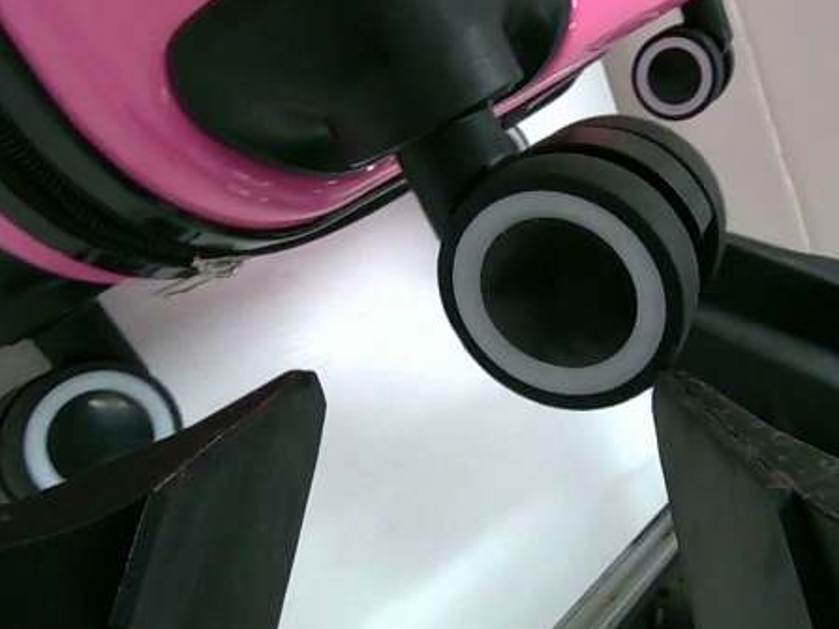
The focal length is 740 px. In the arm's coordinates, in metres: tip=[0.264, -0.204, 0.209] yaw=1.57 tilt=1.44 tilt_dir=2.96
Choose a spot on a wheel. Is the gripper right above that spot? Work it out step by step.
Wheel: at (565, 284)
Going straight down, the gripper lands at: (43, 505)
Offset right in the image ≈ 0.003 m
Offset up in the image ≈ 0.018 m
Image right, in the arm's axes = (cos(yaw), sin(yaw)) = (cos(1.57), sin(1.57)) = (0.001, 1.000)
Image up, in the arm's axes = (-sin(yaw), cos(yaw)) = (-1.000, 0.001)
Move = offset right · image right + offset up · image up = 0.003 · (0.001, 1.000) + 0.018 · (-1.000, 0.001) = (-0.018, 0.003) m
Goal = tip + move = (0.264, -0.204) + (-0.018, 0.003) = (0.246, -0.201) m
Distance to move = √((-0.018)² + 0.003²) = 0.018 m
Lined up (within 0.02 m)? 0.018 < 0.02, so yes
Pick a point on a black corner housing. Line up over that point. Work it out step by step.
Black corner housing: at (368, 21)
Going straight down, the gripper lands at: (43, 505)
Offset right in the image ≈ -0.043 m (measured parallel to the ground, though from here the point appears right of the landing spot)
Offset up in the image ≈ 0.061 m
Image right, in the arm's axes = (cos(yaw), sin(yaw)) = (cos(1.57), sin(1.57)) = (0.001, 1.000)
Image up, in the arm's axes = (-sin(yaw), cos(yaw)) = (-1.000, 0.001)
Move = offset right · image right + offset up · image up = -0.043 · (0.001, 1.000) + 0.061 · (-1.000, 0.001) = (-0.061, -0.043) m
Goal = tip + move = (0.264, -0.204) + (-0.061, -0.043) = (0.203, -0.247) m
Distance to move = √((-0.061)² + (-0.043)²) = 0.075 m
Lined up before the move (within 0.02 m)? 0.075 ≥ 0.02, so no
